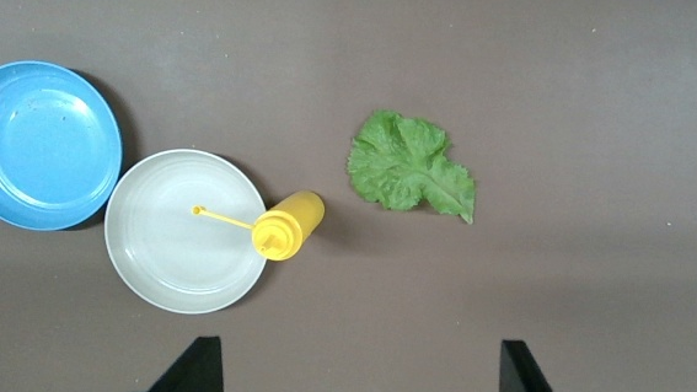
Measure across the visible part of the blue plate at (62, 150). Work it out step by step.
Physical span ≈ 18.8 cm
Opposite edges: (60, 66), (60, 227)
Span in the image = 227 - 66 = 161 px
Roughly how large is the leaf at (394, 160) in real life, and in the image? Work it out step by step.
Physical span ≈ 14.0 cm
Opposite edges: (350, 153), (468, 173)
Span in the image = √((468 - 350)² + (173 - 153)²) = 120 px
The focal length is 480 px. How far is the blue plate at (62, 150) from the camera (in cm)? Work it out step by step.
Distance from the camera = focal length × physical span / span in the image = 480 × 18.8 / 161 = 56.0 cm
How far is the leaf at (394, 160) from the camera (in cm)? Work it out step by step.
Distance from the camera = focal length × physical span / span in the image = 480 × 14.0 / 120 = 56.0 cm
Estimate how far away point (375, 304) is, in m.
0.590
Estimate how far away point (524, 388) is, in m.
0.120
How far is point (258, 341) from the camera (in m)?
0.597
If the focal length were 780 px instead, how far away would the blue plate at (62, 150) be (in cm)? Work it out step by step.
Distance from the camera = focal length × physical span / span in the image = 780 × 18.8 / 161 = 91.1 cm
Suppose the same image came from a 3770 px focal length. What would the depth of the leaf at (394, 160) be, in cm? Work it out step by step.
Distance from the camera = focal length × physical span / span in the image = 3770 × 14.0 / 120 = 439.8 cm
